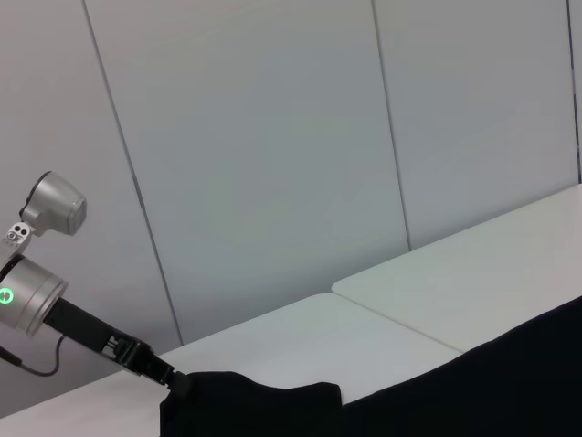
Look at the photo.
distance from camera to the shirt seen at <411, 401>?
~19.6 inches
What's the depth of the surface at <61, 134> in this frame?
~27.5 inches
Which has the larger depth value, the surface at <117, 266> or the surface at <456, 410>?
The surface at <117, 266>
Estimate depth: the grey panelled wall seen at <273, 136>.
~31.4 inches
Now find how far the grey panelled wall seen at <273, 136> is from the table seen at <474, 292>.
~13.6 inches
How far off is the table seen at <474, 292> from whoever took this picture?
~27.3 inches
